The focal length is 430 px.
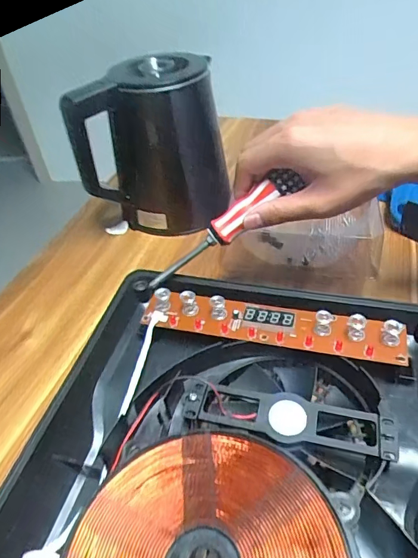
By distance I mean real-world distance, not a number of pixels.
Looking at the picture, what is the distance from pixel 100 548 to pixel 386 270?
1.191ft

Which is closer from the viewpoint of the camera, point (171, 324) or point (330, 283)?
point (171, 324)

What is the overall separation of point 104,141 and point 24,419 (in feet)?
1.042

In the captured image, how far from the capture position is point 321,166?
31.5 centimetres

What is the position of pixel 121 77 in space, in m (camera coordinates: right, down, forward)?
(-0.093, -0.215, 0.454)

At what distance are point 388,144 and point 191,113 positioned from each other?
258mm

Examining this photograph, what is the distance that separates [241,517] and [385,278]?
0.291 meters

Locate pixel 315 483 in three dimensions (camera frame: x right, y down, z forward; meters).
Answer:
(0.063, 0.120, 0.250)

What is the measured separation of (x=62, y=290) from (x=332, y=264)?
29.9 centimetres

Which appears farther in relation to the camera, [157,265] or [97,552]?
[157,265]

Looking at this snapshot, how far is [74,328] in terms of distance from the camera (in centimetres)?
43.1

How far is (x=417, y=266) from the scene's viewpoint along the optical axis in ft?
1.461

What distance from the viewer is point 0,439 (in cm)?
34.5

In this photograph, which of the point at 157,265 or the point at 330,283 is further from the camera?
the point at 157,265

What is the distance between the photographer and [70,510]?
0.288 m

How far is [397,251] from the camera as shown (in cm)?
46.4

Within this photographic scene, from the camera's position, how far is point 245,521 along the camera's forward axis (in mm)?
241

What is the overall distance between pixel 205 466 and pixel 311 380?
0.113 meters

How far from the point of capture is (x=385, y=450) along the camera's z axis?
0.886ft

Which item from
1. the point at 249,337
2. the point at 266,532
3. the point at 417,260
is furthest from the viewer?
the point at 417,260

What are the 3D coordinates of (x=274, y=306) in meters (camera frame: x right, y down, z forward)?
(0.056, 0.024, 0.362)

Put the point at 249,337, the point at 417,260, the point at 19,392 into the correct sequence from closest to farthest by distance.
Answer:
the point at 249,337
the point at 19,392
the point at 417,260

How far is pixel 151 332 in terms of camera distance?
356 millimetres
